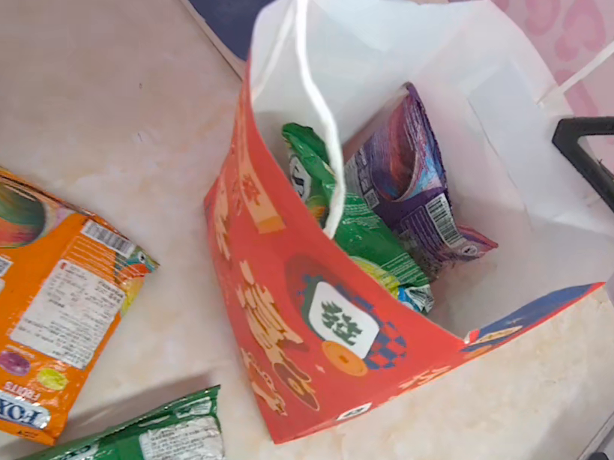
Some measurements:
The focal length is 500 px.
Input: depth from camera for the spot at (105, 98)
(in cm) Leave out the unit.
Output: 48.7
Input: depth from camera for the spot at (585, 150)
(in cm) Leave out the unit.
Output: 28.4
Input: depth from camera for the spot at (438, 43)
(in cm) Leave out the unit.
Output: 30.9
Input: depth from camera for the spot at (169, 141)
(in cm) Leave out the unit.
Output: 49.2
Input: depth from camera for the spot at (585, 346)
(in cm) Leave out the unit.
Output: 58.0
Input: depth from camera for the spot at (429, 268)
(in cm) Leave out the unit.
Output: 38.0
